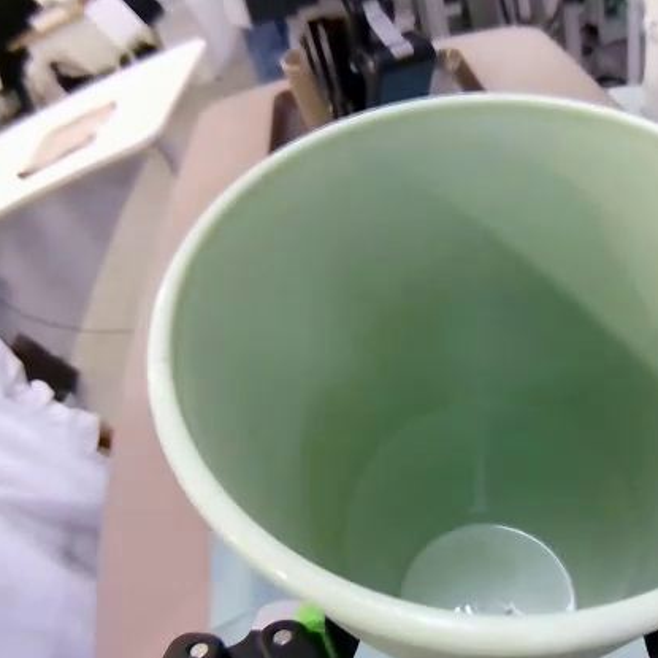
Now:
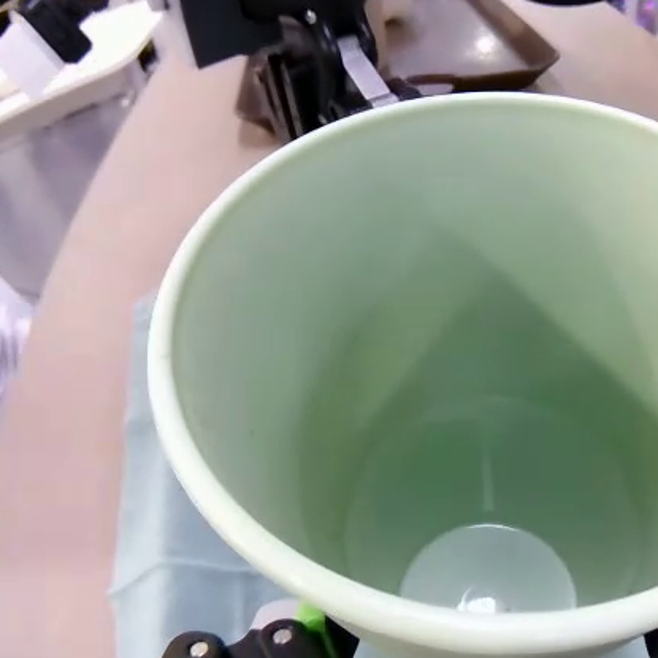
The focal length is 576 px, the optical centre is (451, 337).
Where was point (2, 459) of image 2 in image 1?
[112, 535]
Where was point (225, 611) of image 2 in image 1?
hidden
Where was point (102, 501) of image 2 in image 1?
[198, 567]
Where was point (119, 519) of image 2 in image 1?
[212, 579]
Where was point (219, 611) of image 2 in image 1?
hidden
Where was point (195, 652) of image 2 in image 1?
on the gripper
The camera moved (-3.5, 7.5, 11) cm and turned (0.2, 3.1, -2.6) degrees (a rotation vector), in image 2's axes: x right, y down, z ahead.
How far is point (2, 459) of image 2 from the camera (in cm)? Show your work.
Match in image 1: (112, 535)
Lens distortion: too large to triangulate
Estimated depth ≈ 25.8 cm
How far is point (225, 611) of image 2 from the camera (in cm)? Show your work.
Match in image 1: hidden, so can't triangulate
Estimated depth ≈ 19.0 cm
